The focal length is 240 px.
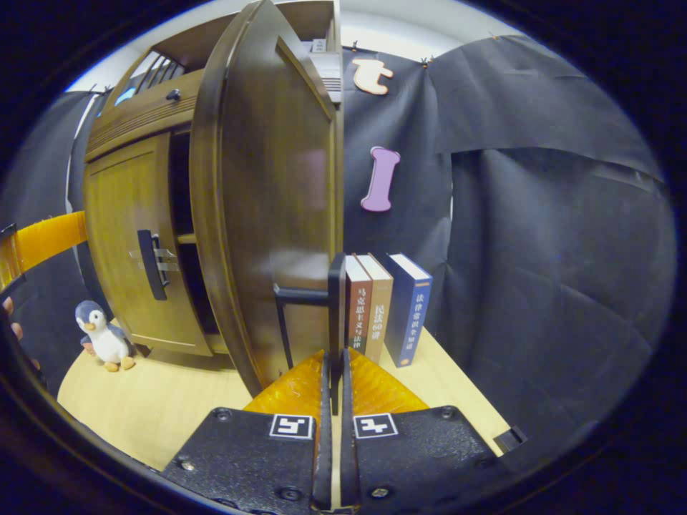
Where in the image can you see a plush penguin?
(102,342)

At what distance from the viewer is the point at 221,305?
0.321 ft

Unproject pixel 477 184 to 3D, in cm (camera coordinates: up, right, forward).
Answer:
(32.1, 52.3, 74.4)

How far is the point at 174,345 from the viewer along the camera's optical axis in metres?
0.386

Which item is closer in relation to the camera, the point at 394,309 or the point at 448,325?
the point at 394,309

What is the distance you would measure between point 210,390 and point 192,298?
26.9cm

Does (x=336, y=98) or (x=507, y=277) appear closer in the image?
(x=336, y=98)

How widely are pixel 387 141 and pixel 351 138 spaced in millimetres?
166

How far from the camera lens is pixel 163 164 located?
10.27 inches

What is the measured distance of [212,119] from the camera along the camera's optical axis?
0.069 meters

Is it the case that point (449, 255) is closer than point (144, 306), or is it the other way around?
point (144, 306)

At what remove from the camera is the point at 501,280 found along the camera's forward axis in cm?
64.0

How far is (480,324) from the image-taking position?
2.418 feet

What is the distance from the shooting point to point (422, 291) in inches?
16.61

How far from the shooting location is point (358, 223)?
39.31 inches

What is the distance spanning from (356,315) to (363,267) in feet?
0.408

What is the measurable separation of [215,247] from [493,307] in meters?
0.855

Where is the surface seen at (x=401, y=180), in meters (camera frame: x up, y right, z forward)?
(0.391, 0.261, 0.958)
